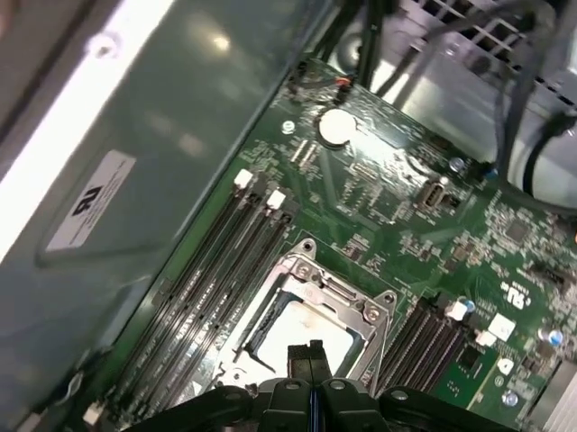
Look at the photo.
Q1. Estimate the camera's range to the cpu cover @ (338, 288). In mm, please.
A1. 199 millimetres

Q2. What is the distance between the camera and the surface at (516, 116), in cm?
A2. 15.4 centimetres

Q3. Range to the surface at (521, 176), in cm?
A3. 22.2 centimetres

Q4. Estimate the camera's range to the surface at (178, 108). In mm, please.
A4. 109 millimetres

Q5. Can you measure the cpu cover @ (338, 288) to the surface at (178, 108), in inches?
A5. 5.2 inches

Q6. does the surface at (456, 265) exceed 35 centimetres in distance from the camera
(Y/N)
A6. N

